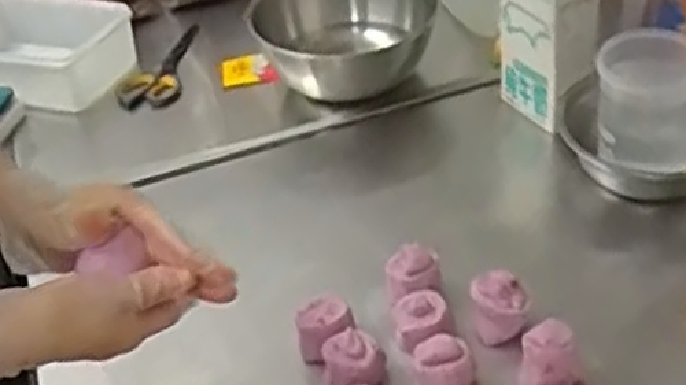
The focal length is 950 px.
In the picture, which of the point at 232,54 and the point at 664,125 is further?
the point at 232,54

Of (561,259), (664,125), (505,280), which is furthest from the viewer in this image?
(561,259)

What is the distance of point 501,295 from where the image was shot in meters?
0.798

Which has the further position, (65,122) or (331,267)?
(65,122)

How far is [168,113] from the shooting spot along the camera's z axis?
1.190 meters

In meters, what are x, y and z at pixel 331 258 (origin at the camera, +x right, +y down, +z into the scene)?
(-0.012, 0.066, 0.964)

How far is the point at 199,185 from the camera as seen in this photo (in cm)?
105.0

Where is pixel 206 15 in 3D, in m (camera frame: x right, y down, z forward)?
(-0.192, -0.250, 1.337)

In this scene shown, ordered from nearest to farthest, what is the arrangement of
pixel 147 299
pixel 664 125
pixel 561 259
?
pixel 147 299
pixel 664 125
pixel 561 259

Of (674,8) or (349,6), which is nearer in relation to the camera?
(674,8)

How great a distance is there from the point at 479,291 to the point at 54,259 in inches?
13.74

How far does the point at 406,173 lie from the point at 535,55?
203 millimetres

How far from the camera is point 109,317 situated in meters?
0.596

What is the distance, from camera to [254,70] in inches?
46.88

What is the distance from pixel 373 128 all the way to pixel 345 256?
0.197 meters

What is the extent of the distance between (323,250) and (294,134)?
0.549 ft

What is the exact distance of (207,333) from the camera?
0.879 metres

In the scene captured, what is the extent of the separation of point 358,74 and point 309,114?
9.2 cm

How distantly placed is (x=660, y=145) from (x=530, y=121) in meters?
0.182

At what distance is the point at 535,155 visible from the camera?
3.409 ft

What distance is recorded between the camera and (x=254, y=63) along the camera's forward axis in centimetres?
119.2

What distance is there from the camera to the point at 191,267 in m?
0.603

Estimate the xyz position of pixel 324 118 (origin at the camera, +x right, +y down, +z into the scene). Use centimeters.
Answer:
(-2.1, -8.6, 109.4)
